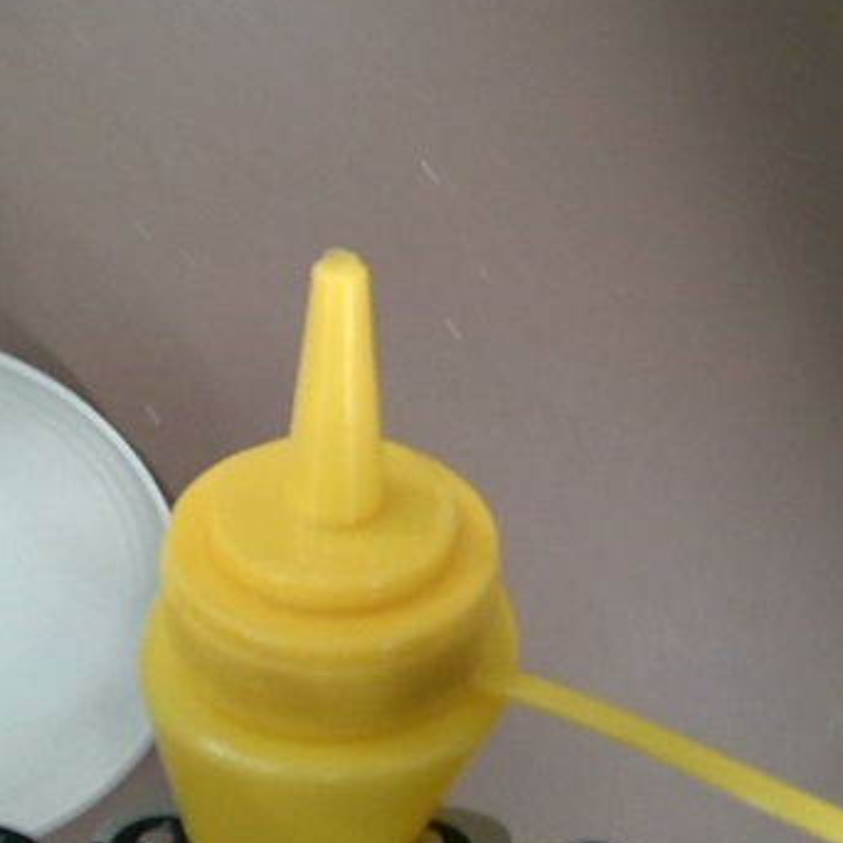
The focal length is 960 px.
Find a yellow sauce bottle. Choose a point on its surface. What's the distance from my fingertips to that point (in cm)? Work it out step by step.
Where the fingertips would meet: at (335, 773), depth ≈ 16.4 cm
Yellow sauce bottle: at (329, 632), depth ≈ 9.5 cm
Ahead = object depth - fingertip depth = 9.5 - 16.4 = -6.9 cm
Right of the fingertips ≈ 0.4 cm
Down from the fingertips ≈ -3.9 cm
Distance = √(ahead² + right² + down²) = √((-6.9)² + 0.4² + (-3.9)²) = 7.9 cm
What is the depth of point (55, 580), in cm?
35.6
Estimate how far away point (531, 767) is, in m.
0.42
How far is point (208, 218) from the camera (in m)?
0.34
